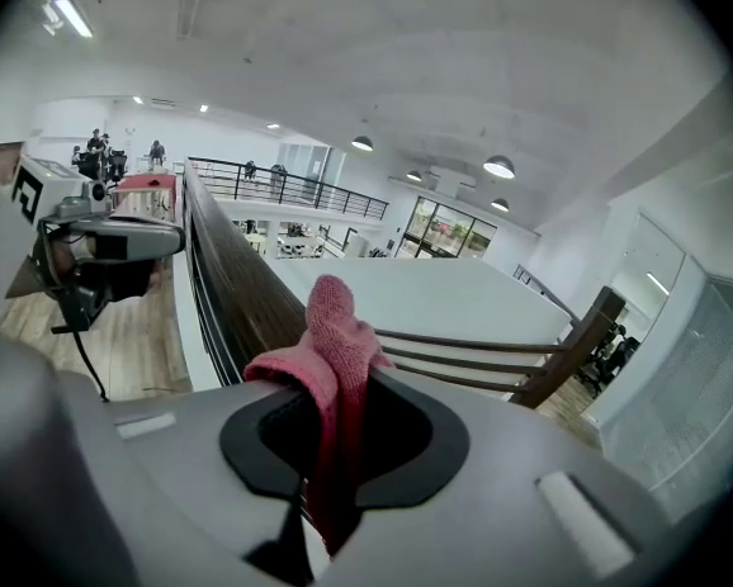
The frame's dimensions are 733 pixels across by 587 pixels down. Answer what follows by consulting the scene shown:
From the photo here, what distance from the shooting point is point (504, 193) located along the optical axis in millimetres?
4305

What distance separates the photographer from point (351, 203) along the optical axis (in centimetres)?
630.2

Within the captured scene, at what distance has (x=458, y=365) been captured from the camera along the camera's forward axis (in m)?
1.358

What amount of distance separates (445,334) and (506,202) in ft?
15.362

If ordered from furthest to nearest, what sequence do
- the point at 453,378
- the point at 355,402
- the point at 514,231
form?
the point at 514,231 → the point at 453,378 → the point at 355,402

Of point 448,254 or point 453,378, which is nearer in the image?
point 453,378

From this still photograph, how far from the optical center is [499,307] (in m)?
1.162

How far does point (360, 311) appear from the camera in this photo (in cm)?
191.5

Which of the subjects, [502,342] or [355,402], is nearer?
[355,402]

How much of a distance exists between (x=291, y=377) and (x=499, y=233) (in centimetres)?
709.5

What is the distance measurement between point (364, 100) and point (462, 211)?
15.541 ft

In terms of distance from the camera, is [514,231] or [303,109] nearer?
[303,109]

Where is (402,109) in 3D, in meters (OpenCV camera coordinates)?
(0.828, -3.765, 2.911)

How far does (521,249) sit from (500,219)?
3.698 feet

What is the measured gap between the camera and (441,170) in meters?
4.664

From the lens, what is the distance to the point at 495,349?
3.843 ft

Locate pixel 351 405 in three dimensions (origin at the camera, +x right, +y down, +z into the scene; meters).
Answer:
(-0.007, 0.061, 0.098)

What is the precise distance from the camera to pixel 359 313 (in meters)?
1.925

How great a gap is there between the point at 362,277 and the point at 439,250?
5860mm

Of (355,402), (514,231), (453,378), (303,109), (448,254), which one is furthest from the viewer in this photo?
(448,254)

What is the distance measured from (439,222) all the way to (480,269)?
20.414 ft

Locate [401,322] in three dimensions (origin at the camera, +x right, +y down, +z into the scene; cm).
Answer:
(30.1, 25.3, 164.1)

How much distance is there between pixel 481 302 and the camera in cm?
123.1
